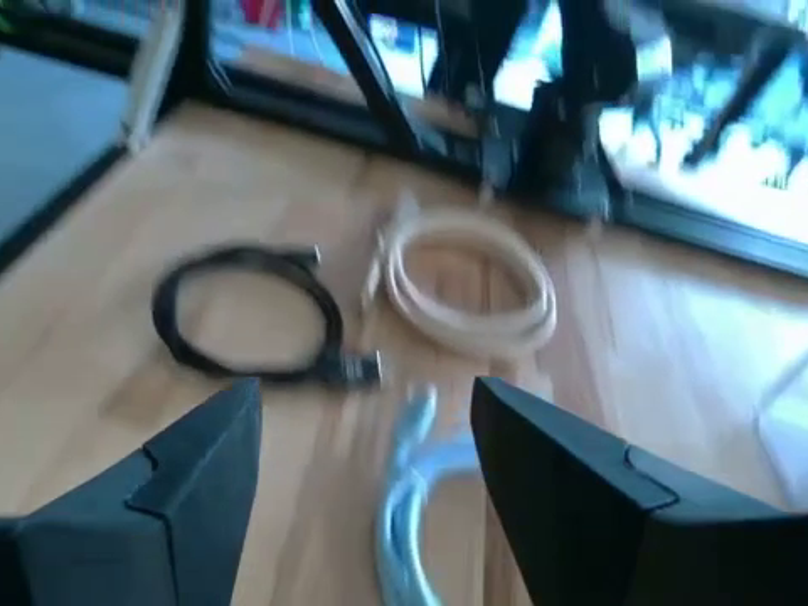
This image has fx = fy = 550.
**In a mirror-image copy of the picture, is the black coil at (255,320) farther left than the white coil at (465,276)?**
no

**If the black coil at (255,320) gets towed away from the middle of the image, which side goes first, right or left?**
left

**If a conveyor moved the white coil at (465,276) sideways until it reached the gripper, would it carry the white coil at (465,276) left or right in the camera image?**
left

